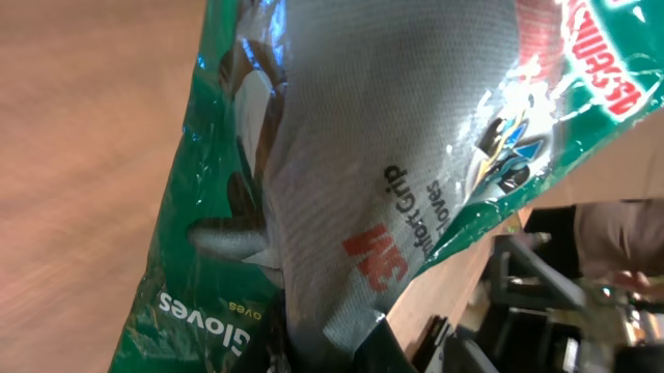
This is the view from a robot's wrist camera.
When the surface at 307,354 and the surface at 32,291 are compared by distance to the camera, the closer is the surface at 307,354.
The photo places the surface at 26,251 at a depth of 8 in.
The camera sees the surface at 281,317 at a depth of 3 in.
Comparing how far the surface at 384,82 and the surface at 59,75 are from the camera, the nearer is the surface at 384,82.
